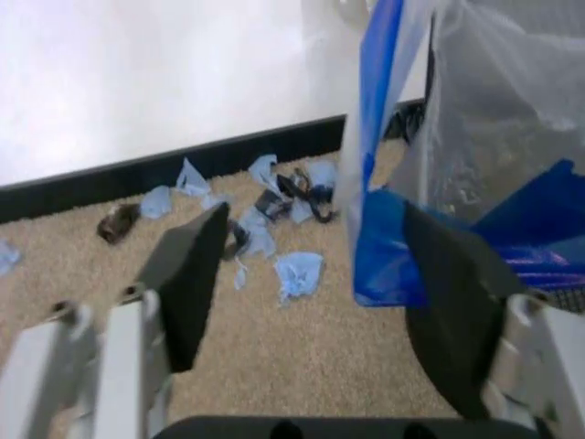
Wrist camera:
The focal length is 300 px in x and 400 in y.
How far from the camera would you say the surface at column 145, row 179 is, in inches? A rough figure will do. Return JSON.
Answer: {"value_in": 20}
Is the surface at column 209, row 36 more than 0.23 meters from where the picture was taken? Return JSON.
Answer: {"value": true}
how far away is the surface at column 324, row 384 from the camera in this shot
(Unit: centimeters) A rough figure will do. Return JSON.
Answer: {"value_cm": 31}
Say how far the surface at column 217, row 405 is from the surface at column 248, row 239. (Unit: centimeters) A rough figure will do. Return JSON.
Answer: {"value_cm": 18}
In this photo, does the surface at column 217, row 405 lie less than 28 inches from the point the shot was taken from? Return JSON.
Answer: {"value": true}
